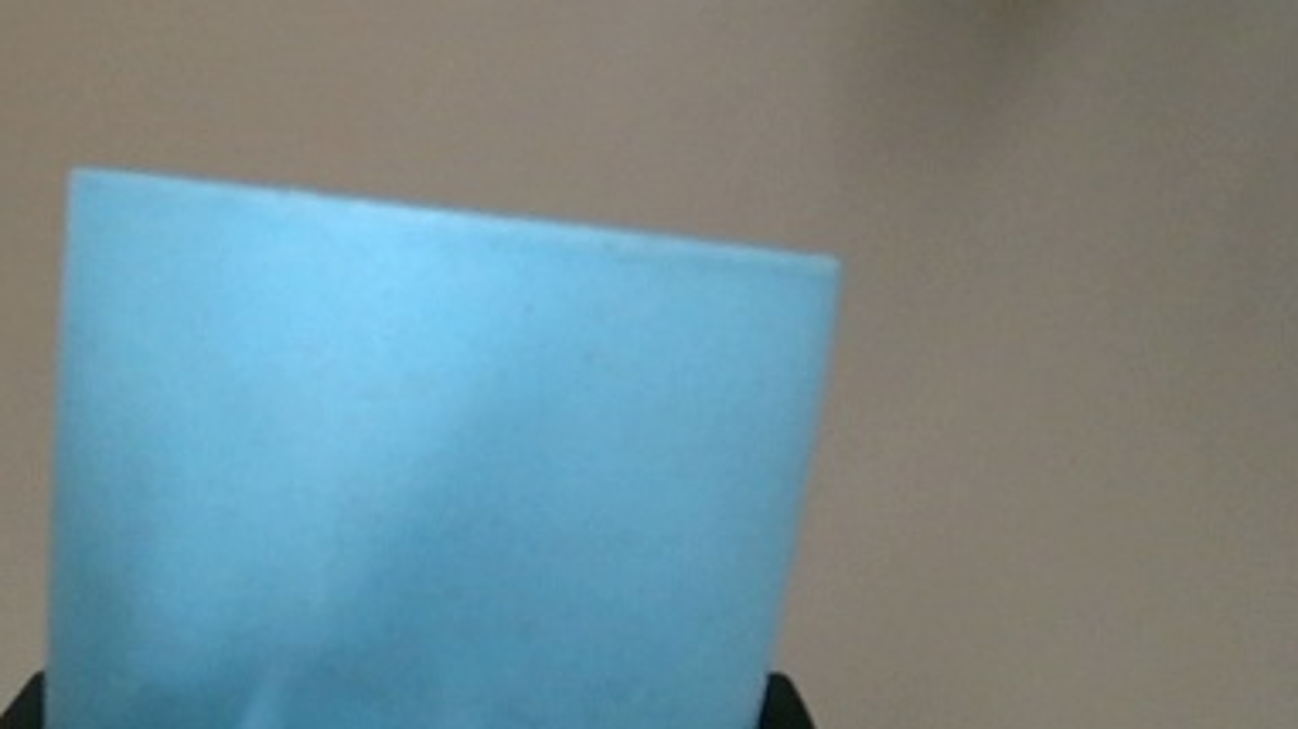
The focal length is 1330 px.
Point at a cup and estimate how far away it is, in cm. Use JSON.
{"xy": [430, 492], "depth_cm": 10.7}
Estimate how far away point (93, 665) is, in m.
0.12
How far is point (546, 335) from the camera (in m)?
0.11
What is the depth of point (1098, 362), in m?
0.42
